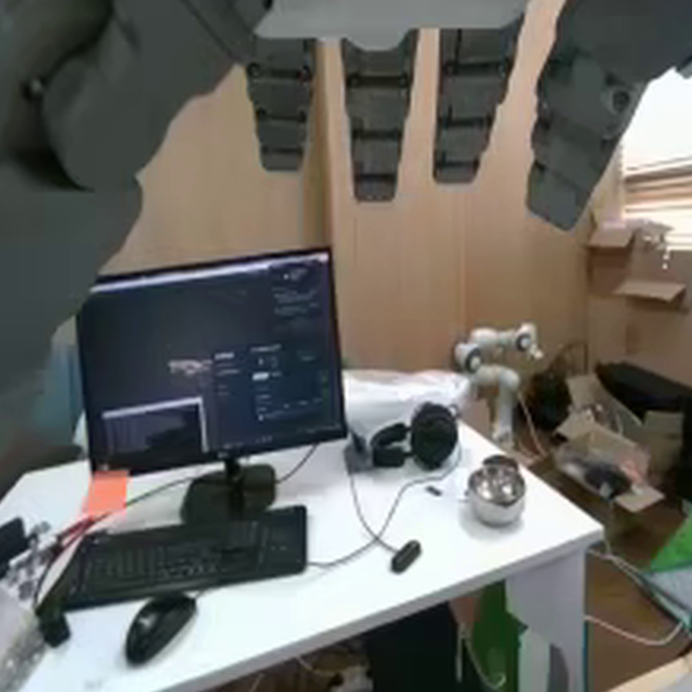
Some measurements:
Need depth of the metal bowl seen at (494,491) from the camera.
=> 821 millimeters
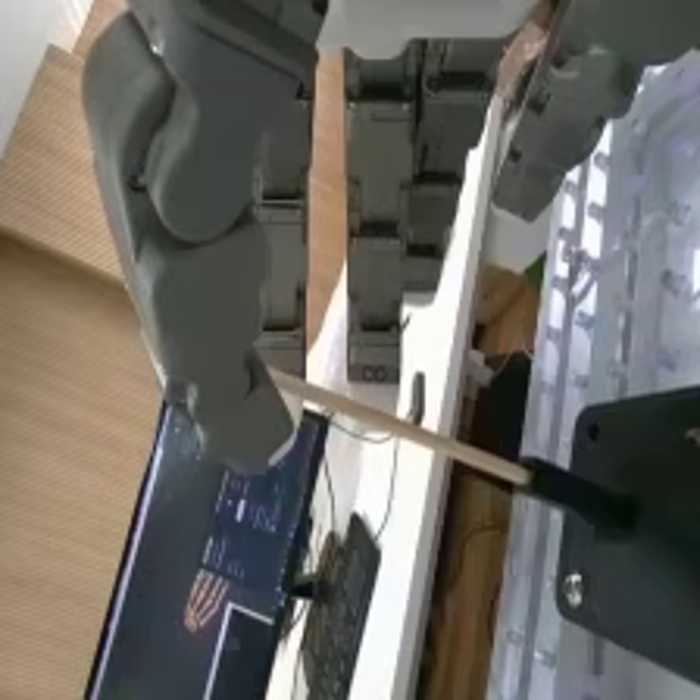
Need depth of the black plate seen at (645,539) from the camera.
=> 152 millimeters
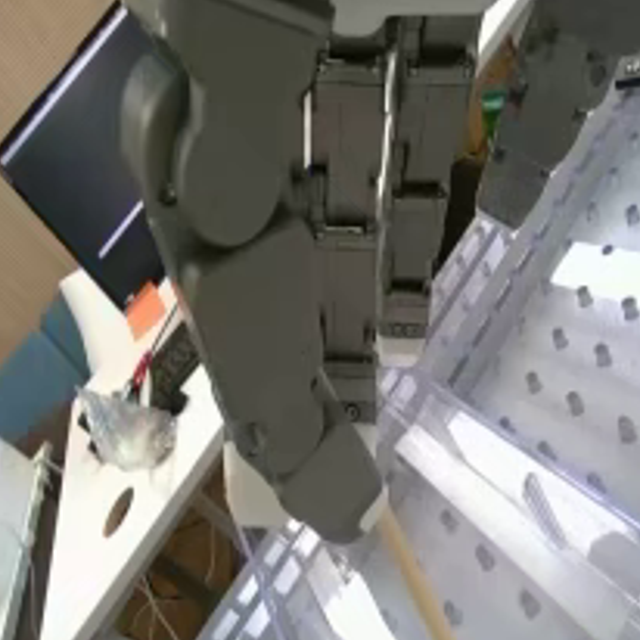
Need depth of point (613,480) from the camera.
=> 250 millimeters
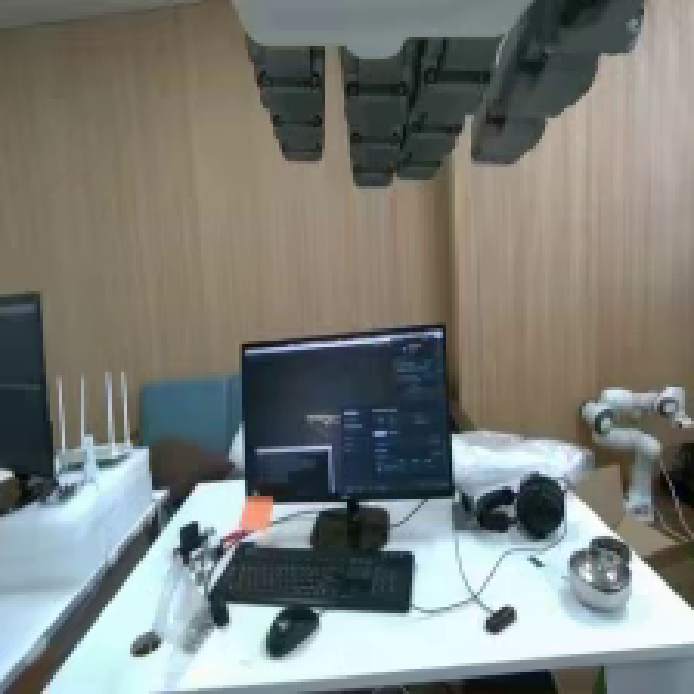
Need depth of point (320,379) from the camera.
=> 1104 millimeters
